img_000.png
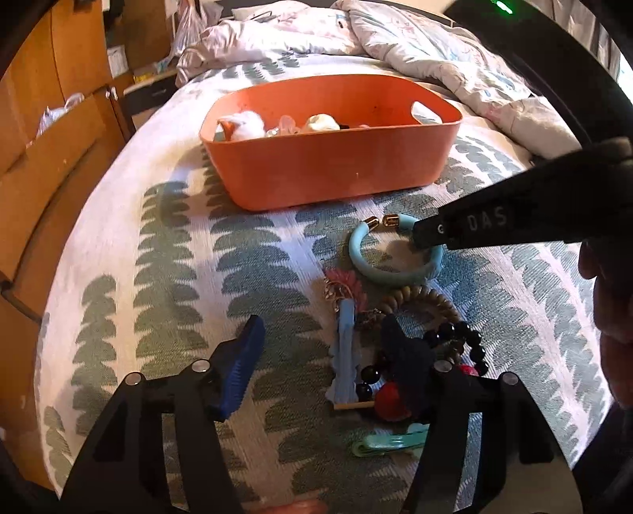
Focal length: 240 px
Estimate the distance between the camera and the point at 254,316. roughly 11.7 centimetres
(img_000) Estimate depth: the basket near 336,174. roughly 15.5 centimetres
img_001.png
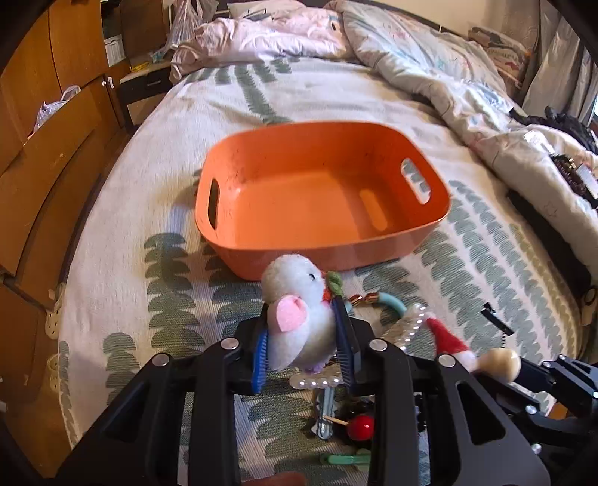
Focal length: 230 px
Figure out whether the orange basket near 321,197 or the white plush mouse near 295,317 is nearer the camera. the white plush mouse
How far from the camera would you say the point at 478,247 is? roughly 20.5 centimetres
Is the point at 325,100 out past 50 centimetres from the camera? no
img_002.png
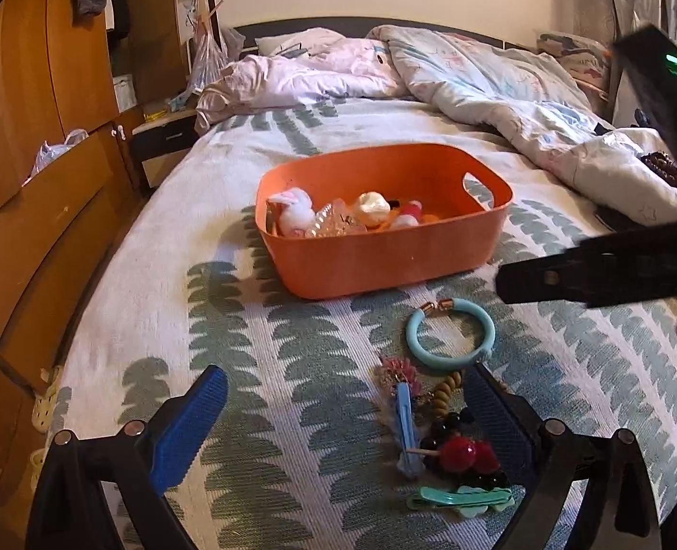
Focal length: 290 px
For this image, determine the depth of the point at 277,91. roughly 75.8 centimetres
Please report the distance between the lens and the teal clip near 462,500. roughly 10.4 centimetres
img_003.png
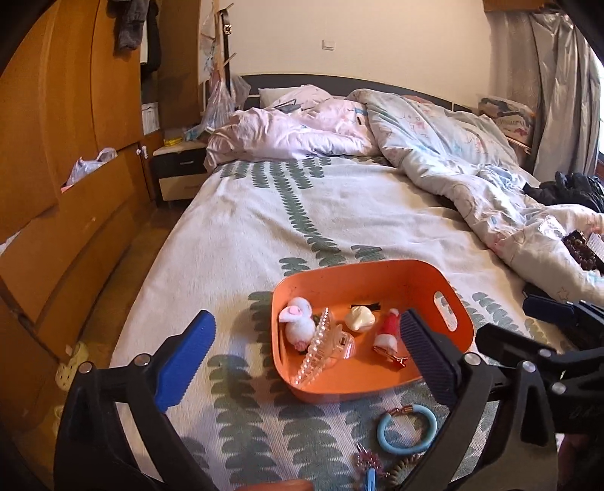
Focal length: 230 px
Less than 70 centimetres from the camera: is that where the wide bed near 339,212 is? yes
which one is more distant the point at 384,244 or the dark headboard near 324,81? the dark headboard near 324,81
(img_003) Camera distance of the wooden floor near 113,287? roughly 81.7 centimetres
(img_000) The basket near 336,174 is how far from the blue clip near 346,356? roughly 11.2 centimetres
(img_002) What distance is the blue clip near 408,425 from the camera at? roughly 14.3 centimetres
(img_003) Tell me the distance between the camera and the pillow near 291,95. roughly 107.2 centimetres
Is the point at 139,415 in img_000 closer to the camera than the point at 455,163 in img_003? yes
